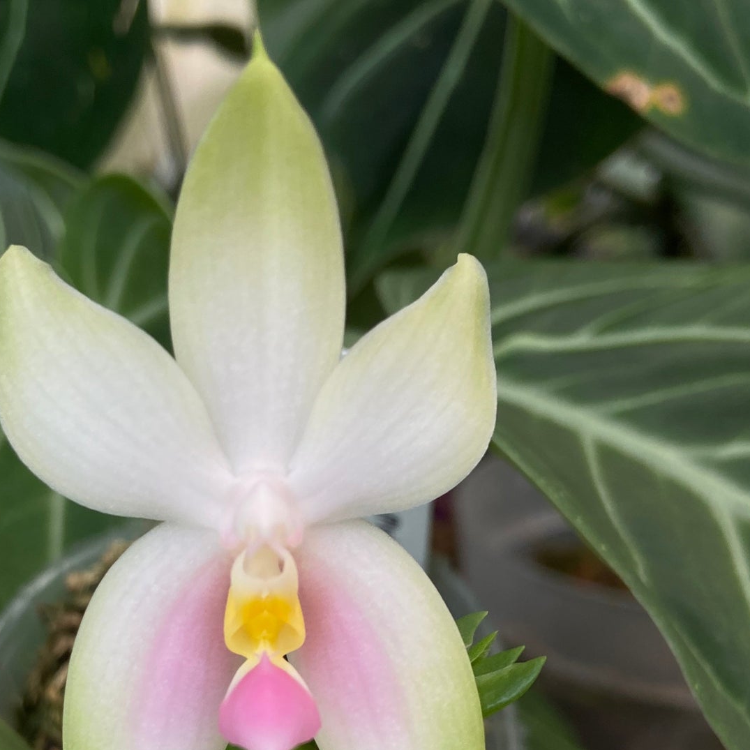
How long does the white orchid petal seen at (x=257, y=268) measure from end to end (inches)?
1.3
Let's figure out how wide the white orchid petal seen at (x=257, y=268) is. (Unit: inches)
0.5
